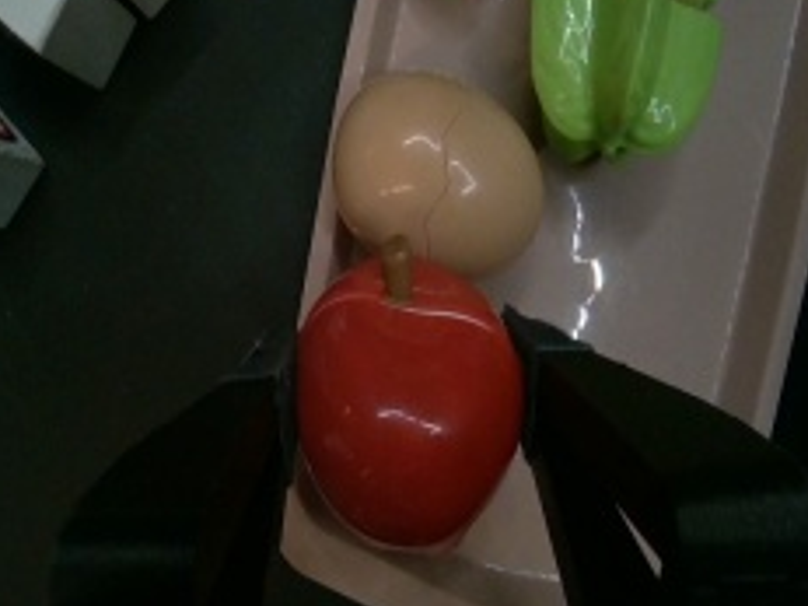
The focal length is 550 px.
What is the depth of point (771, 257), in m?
0.171
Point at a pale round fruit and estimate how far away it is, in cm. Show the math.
Pixel: (445, 166)
Edge pixels: (333, 142), (539, 199)
Size in the image = √((539 − 333)² + (199 − 142)²) = 214 px
True size ≈ 5.5 cm
Distance from the camera = focal length × true size / size in the image = 550 × 5.5 / 214 = 14.1 cm
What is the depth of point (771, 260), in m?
0.171
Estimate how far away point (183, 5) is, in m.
0.178
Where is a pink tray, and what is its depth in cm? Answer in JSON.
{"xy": [704, 257], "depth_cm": 17.7}
